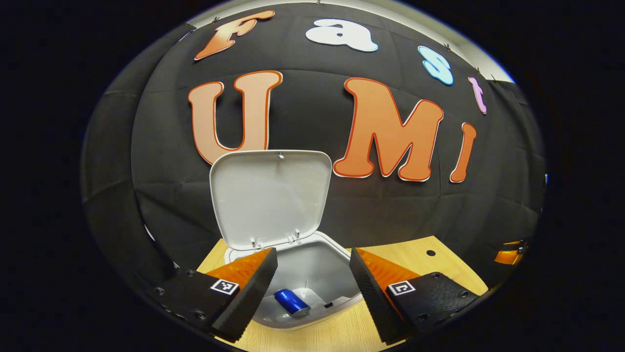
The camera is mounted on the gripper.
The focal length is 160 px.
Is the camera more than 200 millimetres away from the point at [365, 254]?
No
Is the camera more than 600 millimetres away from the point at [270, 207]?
No
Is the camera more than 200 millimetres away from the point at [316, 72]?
Yes
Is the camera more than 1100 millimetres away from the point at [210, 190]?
No
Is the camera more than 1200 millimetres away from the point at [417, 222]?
No
